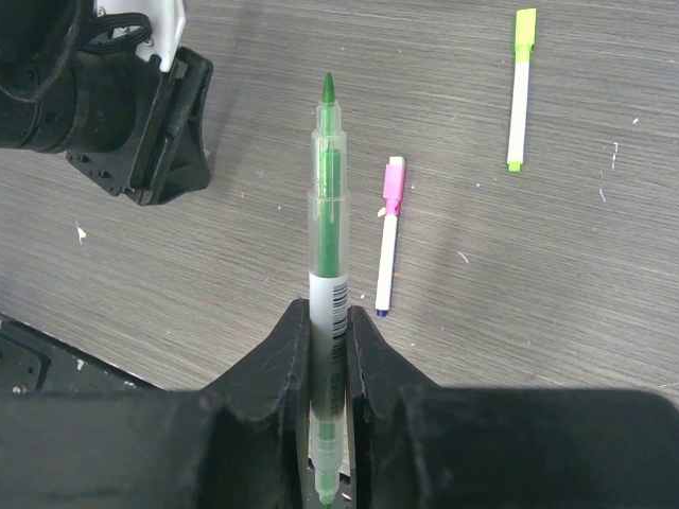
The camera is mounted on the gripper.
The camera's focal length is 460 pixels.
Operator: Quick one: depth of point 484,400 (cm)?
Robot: 3.4 cm
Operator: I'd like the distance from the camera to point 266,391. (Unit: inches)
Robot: 3.1 in
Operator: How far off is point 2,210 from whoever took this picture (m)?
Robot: 0.446 m
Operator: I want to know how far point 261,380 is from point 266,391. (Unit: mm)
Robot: 6 mm
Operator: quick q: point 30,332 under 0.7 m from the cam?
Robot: yes
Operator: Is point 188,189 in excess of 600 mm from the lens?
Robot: no
